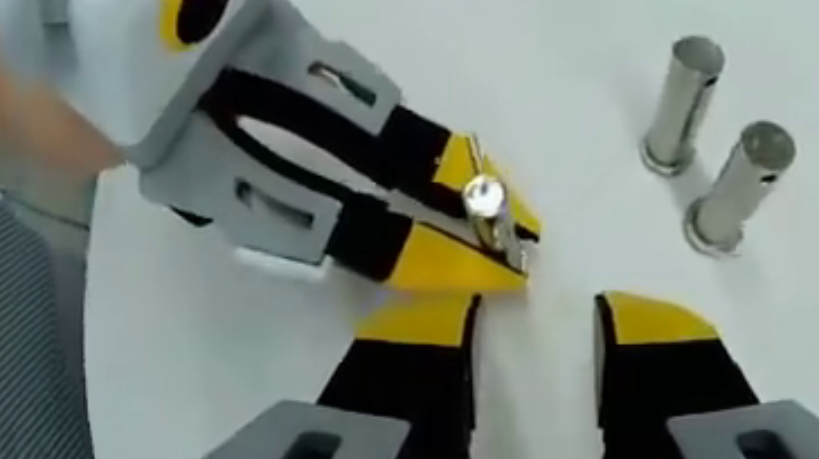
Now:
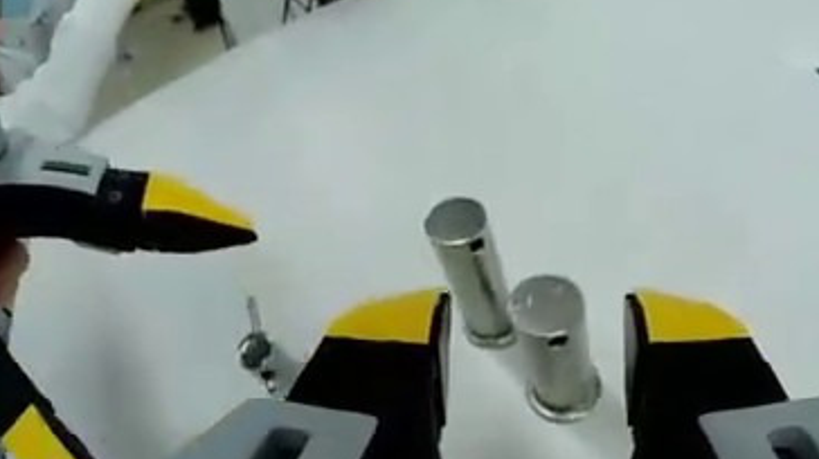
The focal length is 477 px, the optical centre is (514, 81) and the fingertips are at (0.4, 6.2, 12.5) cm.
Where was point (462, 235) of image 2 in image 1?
[703, 69]
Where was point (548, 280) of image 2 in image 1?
[770, 127]
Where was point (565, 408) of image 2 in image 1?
[715, 243]
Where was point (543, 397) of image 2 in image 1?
[701, 227]
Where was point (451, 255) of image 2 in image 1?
[680, 81]
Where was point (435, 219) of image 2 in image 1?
[684, 48]
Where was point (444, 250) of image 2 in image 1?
[678, 75]
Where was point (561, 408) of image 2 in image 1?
[712, 242]
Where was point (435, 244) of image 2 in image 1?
[673, 68]
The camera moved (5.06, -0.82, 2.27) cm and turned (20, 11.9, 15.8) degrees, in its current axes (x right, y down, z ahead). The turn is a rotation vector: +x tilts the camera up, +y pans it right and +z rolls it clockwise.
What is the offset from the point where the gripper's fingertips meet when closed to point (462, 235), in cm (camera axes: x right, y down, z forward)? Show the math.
Match in image 1: (703, 69)
Lens distortion: too large to triangulate
Depth ≈ 13.6 cm
Right of the camera ≈ -1.6 cm
Down from the camera ≈ 4.6 cm
From the fingertips = (right, down, depth) − fingertips = (-1.6, 4.6, 13.6) − (0.4, 6.2, 12.5) = (-2.0, -1.6, 1.1) cm
Between the fingers? maybe
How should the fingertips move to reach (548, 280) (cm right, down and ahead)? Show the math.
Match in image 1: (770, 127)
Lens distortion: too large to triangulate
Depth ≈ 11.6 cm
Right of the camera ≈ 0.9 cm
Down from the camera ≈ 5.2 cm
From the fingertips = (right, down, depth) − fingertips = (0.9, 5.2, 11.6) − (0.4, 6.2, 12.5) = (0.5, -1.0, -0.9) cm
Between the fingers? maybe
